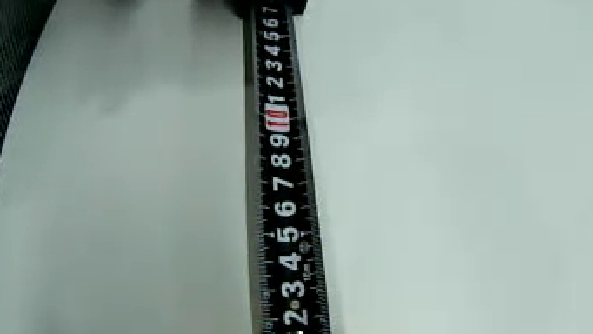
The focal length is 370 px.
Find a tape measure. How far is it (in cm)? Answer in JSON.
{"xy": [294, 333], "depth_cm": 10.8}
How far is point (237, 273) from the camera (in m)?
0.136
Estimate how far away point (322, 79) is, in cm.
17.1
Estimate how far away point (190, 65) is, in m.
0.174
